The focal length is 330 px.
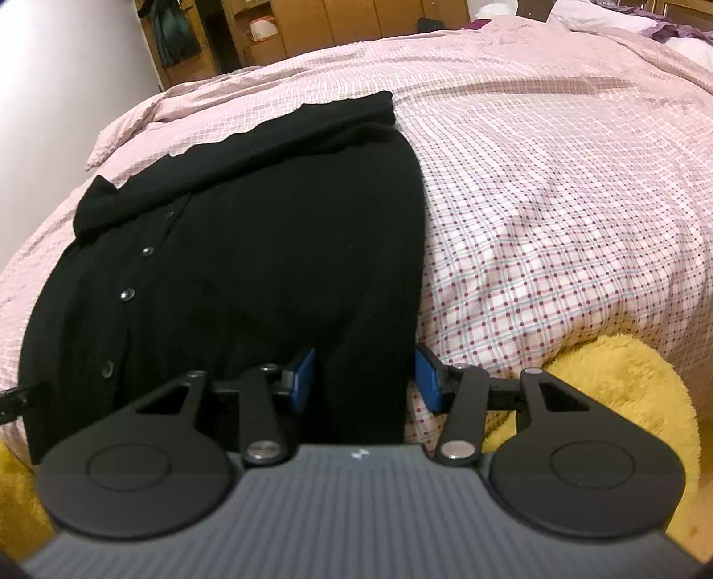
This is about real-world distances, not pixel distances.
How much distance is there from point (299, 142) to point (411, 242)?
0.196 meters

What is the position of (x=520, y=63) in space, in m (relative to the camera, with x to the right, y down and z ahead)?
(0.317, -0.428, 0.505)

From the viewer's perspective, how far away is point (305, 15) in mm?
2071

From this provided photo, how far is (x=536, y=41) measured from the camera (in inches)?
30.03

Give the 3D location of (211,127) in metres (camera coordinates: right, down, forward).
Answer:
(-0.281, -0.284, 0.533)

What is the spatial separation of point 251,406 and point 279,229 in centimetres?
15.8

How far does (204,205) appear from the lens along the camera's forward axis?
10.79 inches

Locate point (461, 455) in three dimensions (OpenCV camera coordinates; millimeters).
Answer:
(19, 34, 55)

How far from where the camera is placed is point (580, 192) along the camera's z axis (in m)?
0.189

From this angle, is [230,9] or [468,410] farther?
[230,9]

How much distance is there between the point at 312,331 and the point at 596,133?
324 mm

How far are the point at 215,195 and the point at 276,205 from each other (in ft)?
0.292

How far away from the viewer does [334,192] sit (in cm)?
23.6

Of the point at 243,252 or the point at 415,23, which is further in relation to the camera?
the point at 415,23

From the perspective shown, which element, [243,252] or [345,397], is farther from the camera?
[243,252]

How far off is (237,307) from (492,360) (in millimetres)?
136

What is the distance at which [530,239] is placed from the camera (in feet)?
0.553

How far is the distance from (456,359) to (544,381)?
0.066 meters

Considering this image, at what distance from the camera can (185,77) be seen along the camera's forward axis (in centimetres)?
251.4

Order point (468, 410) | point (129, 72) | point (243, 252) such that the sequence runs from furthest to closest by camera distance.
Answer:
1. point (129, 72)
2. point (243, 252)
3. point (468, 410)

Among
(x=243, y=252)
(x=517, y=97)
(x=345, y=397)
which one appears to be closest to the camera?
(x=345, y=397)

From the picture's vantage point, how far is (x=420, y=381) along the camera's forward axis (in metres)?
0.121

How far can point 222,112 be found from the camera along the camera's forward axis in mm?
706
